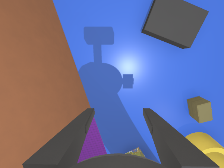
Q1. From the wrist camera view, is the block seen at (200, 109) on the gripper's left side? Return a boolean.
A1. false

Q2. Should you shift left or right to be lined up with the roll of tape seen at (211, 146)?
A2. right

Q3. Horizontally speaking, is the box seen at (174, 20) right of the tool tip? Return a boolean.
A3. true

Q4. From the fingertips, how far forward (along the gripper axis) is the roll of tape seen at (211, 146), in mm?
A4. 70

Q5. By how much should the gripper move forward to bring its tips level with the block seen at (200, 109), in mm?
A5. 83

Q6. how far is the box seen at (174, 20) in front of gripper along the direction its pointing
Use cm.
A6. 9.7

